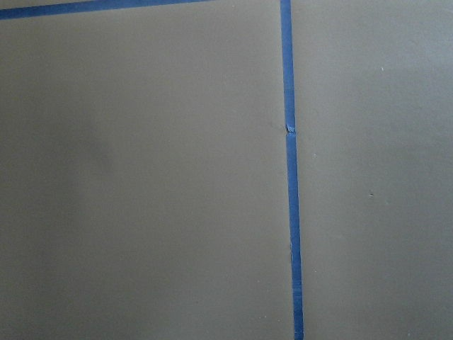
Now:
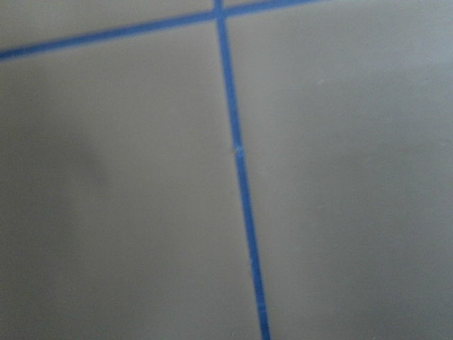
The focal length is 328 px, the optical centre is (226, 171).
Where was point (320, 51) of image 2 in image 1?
[385, 35]
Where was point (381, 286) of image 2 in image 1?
[422, 281]
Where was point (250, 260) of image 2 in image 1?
[291, 244]
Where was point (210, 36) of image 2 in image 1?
[273, 10]
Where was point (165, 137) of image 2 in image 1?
[217, 111]
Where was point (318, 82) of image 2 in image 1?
[380, 67]
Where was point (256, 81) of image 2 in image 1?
[316, 61]
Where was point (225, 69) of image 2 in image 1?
[285, 45]
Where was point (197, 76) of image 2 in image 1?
[255, 50]
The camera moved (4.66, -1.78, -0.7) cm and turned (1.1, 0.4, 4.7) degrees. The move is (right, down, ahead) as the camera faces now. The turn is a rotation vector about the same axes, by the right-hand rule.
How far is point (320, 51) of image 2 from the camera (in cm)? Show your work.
In image 1: (385, 35)
Lens distortion: small
Without the rotation = (385, 35) rotated by (-1.1, -0.4, -4.7) degrees = (370, 30)
Shift in x = 370 - 320 = 50 px
Pixels from centre = 370 - 226 = 144 px
Depth = (focal length * move right - pixels from centre * move ahead) / shift = (328 * 4.66 - 144 * (-0.7)) / 50 = (1528.48 - (-100.8)) / 50 = 1629.28 / 50 = 32.6 cm
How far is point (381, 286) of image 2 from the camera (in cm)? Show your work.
In image 1: (422, 281)
Lens distortion: small
Without the rotation = (422, 281) rotated by (-1.1, -0.4, -4.7) degrees = (429, 271)
Shift in x = 429 - 381 = 48 px
Pixels from centre = 429 - 226 = 203 px
Depth = (focal length * move right - pixels from centre * move ahead) / shift = (328 * 4.66 - 203 * (-0.7)) / 48 = (1528.48 - (-142.1)) / 48 = 1670.58 / 48 = 34.8 cm
